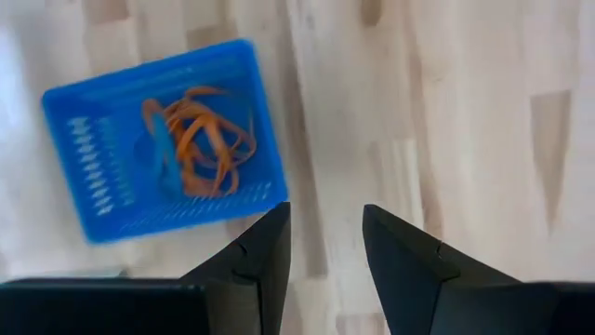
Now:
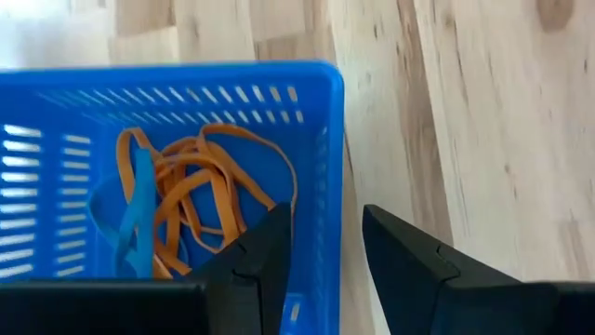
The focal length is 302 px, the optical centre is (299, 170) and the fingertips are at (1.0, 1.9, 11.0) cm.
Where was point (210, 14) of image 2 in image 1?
[154, 11]
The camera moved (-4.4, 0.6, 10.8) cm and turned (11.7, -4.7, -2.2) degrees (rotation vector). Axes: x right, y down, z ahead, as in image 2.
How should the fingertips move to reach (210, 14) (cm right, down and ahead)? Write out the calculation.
In image 1: (154, 11)
Lens distortion: small
With the camera's turn undone = (154, 11) rotated by (-11.7, 4.7, 2.2) degrees = (198, 82)
Parallax in y = 82 - 14 = 68 px
Pixels from centre = 82 - 170 = -88 px
Depth = (focal length * move down - pixels from centre * move ahead) / parallax = (302 * 0.6 - (-88) * 10.8) / 68 = (181.2 - (-950.4)) / 68 = 1131.6 / 68 = 16.6 cm
Right of the camera = (x - centre x) * depth / focal length = (210 - 299) * 16.6 / 302 = -4.9 cm
Down from the camera = (y - centre y) * depth / focal length = (14 - 170) * 16.6 / 302 = -8.6 cm
Offset = (right, down, depth) - fingertips = (-4.9, -8.6, 16.6) - (1.0, 1.9, 11.0) = (-5.9, -10.5, 5.6) cm
If I closed now, would that point be between the fingertips? no
